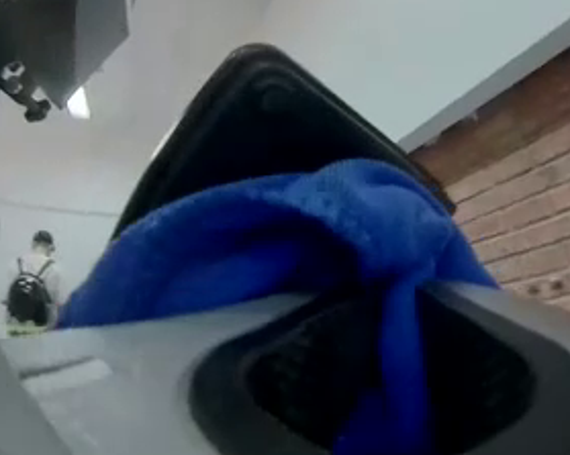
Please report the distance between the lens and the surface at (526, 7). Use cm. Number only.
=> 35.7
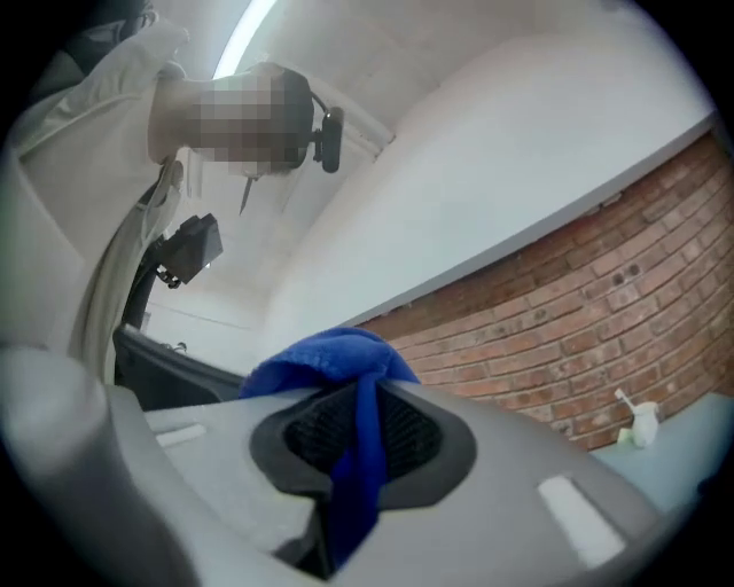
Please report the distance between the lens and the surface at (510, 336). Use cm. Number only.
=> 47.1
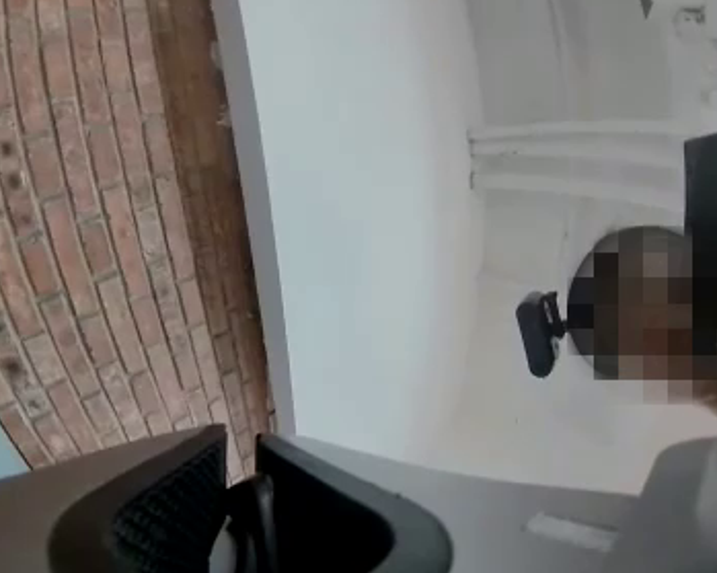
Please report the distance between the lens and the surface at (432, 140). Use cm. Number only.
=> 120.0
